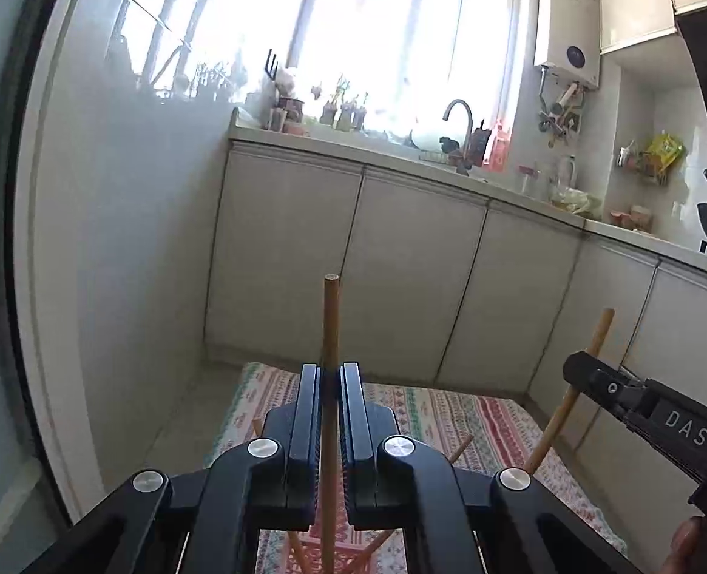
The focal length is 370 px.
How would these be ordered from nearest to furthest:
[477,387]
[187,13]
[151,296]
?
[187,13] → [151,296] → [477,387]

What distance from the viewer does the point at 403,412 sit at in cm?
66.2

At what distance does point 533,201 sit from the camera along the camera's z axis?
43.32 inches

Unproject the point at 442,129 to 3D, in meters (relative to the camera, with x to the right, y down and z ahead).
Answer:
(0.376, -0.646, 1.419)

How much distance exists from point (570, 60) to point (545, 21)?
0.758 feet

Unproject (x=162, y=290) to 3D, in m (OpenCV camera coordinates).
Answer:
(-0.421, 0.010, 0.750)

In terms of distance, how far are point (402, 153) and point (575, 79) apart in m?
1.000

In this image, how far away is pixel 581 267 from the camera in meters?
1.148

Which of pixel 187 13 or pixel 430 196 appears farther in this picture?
pixel 430 196

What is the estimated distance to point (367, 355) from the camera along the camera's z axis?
123.7 centimetres

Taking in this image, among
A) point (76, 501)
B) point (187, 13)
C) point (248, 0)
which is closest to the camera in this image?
point (76, 501)

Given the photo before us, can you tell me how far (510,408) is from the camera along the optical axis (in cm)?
73.8

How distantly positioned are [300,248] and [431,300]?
0.448 meters

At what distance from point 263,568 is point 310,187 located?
0.963 m

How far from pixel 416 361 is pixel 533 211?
645 mm

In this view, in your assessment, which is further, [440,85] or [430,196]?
[440,85]

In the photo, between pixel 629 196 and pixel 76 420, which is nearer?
pixel 76 420

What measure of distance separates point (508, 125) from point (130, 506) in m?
1.916

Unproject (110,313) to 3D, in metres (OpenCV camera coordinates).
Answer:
(-0.400, 0.046, 0.523)

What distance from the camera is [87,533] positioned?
0.045 metres

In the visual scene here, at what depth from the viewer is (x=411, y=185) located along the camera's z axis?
1080mm

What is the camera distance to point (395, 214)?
1.102m

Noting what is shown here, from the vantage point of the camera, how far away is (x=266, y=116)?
1368 millimetres
